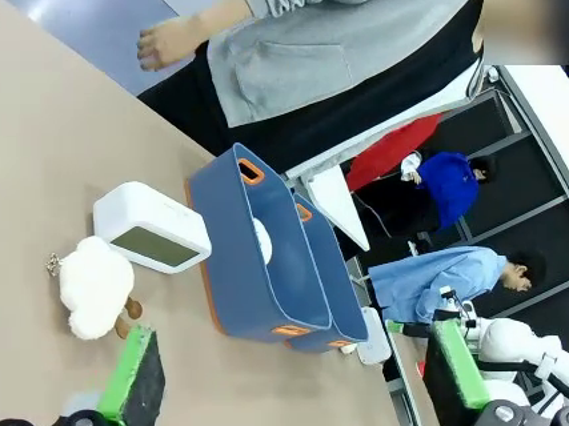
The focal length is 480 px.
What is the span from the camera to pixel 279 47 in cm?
87.6

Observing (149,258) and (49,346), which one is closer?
(49,346)

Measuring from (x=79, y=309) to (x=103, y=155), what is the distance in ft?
0.761

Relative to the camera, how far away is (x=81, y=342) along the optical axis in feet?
1.313

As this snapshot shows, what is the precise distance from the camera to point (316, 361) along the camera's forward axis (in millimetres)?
863

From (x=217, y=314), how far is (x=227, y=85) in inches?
19.16

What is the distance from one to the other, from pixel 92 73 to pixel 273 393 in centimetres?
51.4

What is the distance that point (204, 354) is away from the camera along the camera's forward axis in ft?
1.857

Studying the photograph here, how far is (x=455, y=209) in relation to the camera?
2874 mm

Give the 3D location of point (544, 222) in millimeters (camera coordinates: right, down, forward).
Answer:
(2567, 105, 4311)

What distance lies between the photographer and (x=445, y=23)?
84.3 centimetres

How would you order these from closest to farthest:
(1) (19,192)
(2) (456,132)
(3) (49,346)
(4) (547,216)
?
(3) (49,346)
(1) (19,192)
(4) (547,216)
(2) (456,132)

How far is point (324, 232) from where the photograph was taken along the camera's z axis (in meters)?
1.001

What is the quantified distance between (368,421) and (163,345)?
0.642 m

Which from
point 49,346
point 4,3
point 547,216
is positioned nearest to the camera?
point 49,346

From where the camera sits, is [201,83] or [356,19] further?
[201,83]

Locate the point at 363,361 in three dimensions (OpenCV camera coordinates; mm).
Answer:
(188, 359, 1120)

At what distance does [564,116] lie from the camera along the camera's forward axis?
4354 mm

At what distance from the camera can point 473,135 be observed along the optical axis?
5.079m

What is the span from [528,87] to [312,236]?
4736 millimetres

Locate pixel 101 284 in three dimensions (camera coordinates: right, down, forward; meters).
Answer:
(-0.163, 0.064, 0.407)

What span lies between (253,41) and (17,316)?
702 mm

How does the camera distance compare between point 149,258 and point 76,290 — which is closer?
point 76,290
